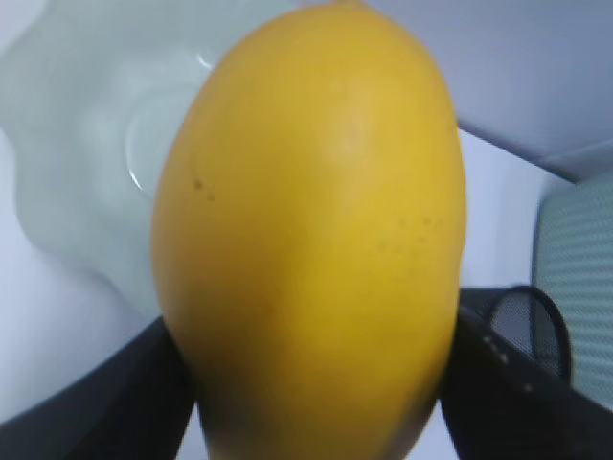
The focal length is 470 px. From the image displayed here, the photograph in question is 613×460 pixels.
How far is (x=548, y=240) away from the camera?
0.468 metres

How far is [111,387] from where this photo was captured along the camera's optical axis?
0.081m

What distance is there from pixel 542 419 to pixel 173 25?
0.284 metres

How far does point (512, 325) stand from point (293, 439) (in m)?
0.266

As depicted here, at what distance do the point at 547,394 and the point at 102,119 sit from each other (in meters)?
0.270

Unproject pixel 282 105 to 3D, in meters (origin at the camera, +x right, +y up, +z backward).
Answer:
(-0.004, 0.017, -0.076)

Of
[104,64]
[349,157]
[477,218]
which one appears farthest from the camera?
[477,218]

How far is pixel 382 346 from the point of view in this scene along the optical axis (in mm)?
85

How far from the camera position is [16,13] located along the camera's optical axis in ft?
0.898

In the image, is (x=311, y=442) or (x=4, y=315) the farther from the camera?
(x=4, y=315)

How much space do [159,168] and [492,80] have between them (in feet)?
0.866

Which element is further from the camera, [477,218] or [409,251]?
[477,218]

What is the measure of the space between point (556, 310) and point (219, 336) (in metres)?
0.295

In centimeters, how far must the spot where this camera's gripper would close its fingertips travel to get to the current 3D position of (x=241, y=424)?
3.3

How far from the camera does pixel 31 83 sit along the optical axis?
272mm

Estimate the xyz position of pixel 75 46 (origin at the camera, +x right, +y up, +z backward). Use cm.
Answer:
(-12.2, 8.7, -25.0)

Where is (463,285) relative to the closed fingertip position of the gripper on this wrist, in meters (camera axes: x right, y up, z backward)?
(0.132, -0.031, -0.288)

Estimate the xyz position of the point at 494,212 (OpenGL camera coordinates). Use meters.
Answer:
(0.176, 0.001, -0.446)

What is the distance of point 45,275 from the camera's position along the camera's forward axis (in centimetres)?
26.1

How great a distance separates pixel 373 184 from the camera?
0.253ft

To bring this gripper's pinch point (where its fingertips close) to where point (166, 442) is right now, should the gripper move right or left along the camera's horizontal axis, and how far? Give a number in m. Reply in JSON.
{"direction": "left", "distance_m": 0.031}

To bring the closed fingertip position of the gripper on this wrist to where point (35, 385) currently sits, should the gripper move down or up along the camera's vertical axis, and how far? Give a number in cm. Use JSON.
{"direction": "down", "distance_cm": 6.0}

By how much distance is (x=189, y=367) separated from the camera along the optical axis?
0.096m

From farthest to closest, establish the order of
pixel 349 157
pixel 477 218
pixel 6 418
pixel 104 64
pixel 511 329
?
pixel 477 218 > pixel 511 329 > pixel 104 64 > pixel 6 418 > pixel 349 157

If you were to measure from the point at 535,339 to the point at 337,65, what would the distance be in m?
0.324

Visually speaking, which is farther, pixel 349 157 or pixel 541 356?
pixel 541 356

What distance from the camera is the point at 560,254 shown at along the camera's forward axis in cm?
44.9
